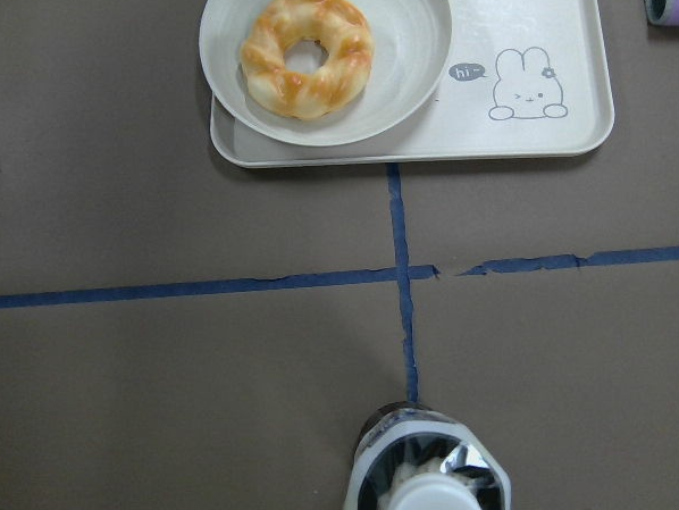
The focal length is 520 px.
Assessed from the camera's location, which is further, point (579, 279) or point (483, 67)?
point (483, 67)

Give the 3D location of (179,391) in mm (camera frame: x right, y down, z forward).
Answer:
(-115, 98, 378)

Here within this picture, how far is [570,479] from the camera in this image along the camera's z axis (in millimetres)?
346

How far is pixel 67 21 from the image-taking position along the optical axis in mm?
463

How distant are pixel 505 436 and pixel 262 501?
6.70 inches

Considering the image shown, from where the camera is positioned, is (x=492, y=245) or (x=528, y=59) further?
(x=528, y=59)

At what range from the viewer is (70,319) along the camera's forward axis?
39.6 centimetres

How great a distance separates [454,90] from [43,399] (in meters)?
0.390

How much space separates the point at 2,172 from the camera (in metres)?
0.430

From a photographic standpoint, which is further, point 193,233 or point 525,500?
point 193,233

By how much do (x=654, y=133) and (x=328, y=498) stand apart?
0.359 m

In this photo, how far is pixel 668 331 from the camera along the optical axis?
0.364 metres

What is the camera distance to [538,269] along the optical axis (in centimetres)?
38.0

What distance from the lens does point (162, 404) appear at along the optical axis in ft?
1.234

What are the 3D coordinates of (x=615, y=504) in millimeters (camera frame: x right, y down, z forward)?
(180, 163, 340)

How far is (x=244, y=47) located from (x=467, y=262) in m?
0.237

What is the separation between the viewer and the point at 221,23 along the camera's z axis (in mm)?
425

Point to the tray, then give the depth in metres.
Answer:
(544, 131), 0.404 metres
